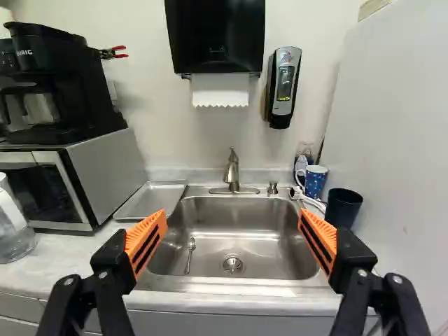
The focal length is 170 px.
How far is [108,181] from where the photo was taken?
63.8cm

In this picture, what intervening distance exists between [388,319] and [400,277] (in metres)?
0.025

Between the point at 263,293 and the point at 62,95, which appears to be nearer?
the point at 263,293

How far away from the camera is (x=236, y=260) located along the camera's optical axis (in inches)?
29.51

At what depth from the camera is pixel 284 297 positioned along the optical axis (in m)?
0.406

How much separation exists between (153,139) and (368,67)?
0.916m

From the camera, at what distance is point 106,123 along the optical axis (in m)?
0.639

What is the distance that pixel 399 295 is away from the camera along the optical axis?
88 millimetres

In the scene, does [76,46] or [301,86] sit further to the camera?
[301,86]

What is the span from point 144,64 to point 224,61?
432mm

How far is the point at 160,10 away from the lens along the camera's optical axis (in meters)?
0.641

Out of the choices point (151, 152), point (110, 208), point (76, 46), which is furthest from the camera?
point (151, 152)

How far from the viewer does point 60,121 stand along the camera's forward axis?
581mm

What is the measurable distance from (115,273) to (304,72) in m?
0.874

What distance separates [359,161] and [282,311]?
0.494m

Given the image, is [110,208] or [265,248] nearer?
[110,208]

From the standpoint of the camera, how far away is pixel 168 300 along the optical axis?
1.341 feet

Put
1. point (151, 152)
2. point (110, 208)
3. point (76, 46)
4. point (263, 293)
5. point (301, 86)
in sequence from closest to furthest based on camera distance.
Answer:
1. point (263, 293)
2. point (76, 46)
3. point (110, 208)
4. point (301, 86)
5. point (151, 152)

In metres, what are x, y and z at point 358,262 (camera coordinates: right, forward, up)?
(0.083, 0.107, -0.057)

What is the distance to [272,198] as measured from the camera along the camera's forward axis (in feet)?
2.643

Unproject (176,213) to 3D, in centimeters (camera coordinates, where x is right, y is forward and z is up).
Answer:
(-24.1, 73.6, -16.8)

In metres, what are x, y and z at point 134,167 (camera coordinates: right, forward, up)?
(-0.465, 0.801, 0.036)

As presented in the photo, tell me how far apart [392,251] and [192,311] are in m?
0.517
